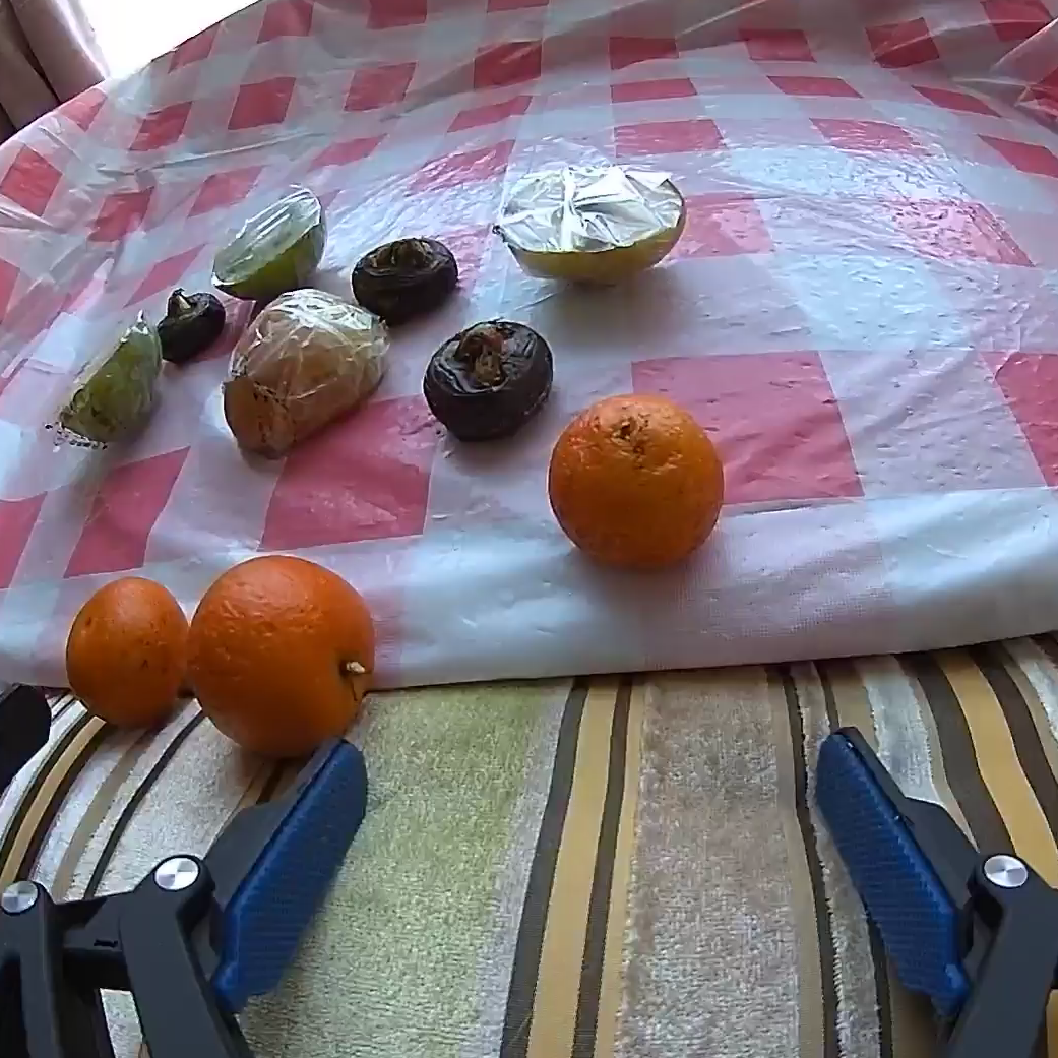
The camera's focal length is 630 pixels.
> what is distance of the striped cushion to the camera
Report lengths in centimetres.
7.9 centimeters
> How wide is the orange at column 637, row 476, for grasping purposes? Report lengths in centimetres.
3.6 centimeters
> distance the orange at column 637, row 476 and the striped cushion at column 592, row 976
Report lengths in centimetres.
9.0 centimeters
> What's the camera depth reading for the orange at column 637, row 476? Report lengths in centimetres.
12.1 centimeters
